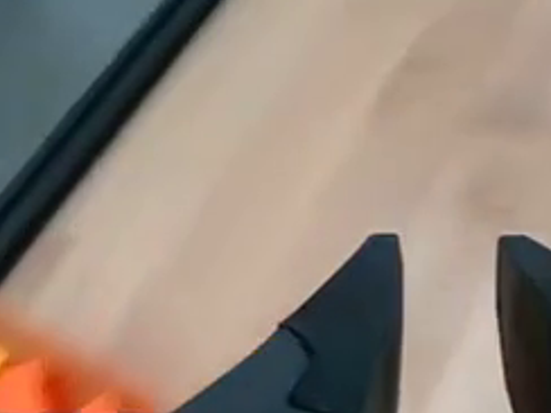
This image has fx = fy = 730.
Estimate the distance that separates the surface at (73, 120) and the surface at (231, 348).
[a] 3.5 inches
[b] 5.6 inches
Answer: [b]
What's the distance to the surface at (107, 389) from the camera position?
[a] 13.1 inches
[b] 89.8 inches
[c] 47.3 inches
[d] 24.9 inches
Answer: [a]
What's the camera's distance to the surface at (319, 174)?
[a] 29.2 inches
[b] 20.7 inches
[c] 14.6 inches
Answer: [c]
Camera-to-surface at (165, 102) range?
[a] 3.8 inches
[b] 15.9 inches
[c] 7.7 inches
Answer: [b]
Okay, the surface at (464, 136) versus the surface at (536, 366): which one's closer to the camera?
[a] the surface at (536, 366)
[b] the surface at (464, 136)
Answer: [a]
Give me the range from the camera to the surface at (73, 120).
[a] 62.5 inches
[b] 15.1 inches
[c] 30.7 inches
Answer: [b]
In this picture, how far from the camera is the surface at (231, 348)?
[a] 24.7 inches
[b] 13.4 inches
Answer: [b]
